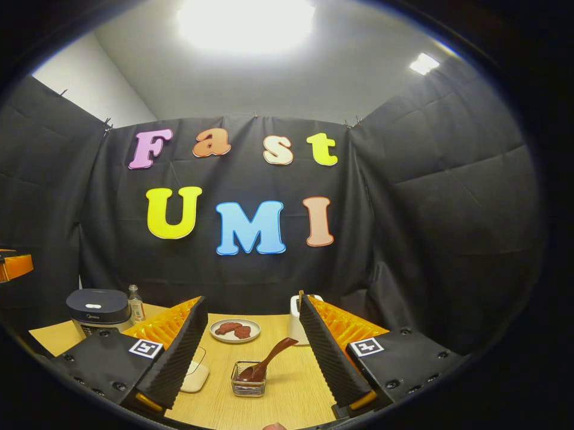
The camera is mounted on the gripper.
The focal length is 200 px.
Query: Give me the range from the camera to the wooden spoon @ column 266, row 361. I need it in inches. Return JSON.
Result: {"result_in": 11.5}
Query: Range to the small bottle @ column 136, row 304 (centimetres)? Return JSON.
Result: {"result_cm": 53.4}
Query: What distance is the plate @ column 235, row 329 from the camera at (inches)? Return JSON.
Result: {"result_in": 24.3}
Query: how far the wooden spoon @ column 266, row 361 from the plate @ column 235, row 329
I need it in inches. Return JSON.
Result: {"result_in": 15.8}
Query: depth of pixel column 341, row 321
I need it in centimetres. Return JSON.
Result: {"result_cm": 9.9}
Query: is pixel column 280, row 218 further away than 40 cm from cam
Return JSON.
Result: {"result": true}
